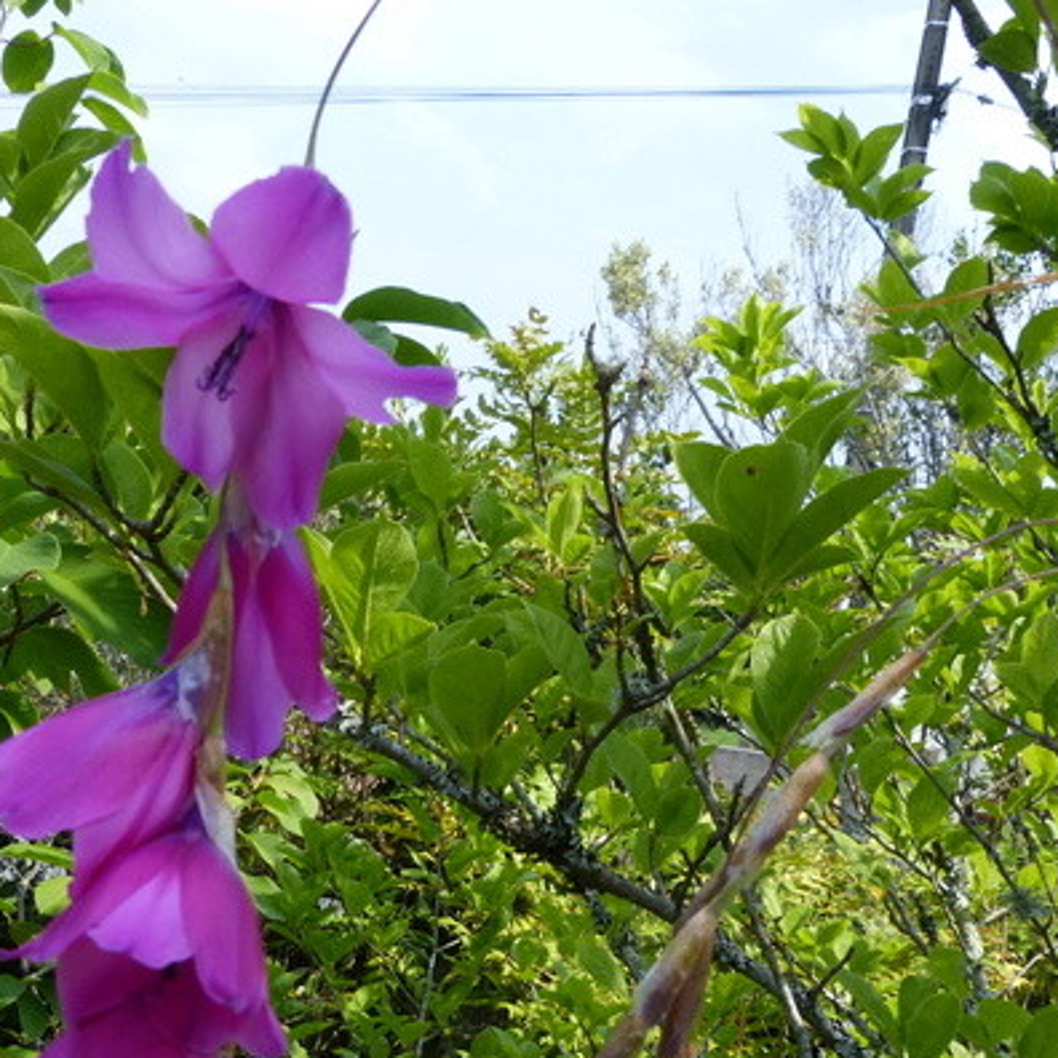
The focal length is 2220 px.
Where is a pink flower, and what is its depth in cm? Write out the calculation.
Pixel: (239, 329)
Opposite edges: (100, 169), (340, 436)
Size in the image = sqrt((340 - 100)^2 + (436 - 169)^2) = 359 px
True size: about 4.7 cm
Depth = focal length * true size / size in the image = 2220 * 4.7 / 359 = 29.1 cm
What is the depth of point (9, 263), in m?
0.471
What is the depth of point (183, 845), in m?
0.288
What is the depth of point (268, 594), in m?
0.300
